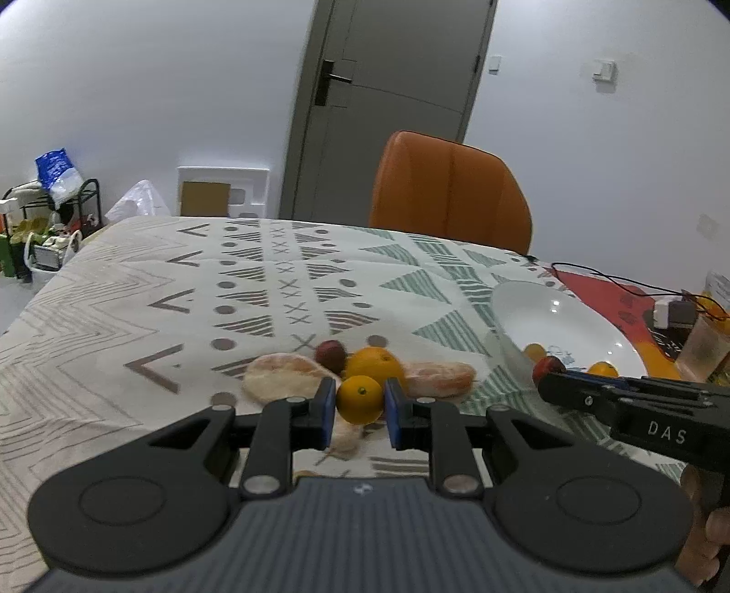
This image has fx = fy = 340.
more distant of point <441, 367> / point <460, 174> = point <460, 174>
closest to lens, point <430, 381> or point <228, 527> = point <228, 527>
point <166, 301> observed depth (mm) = 270
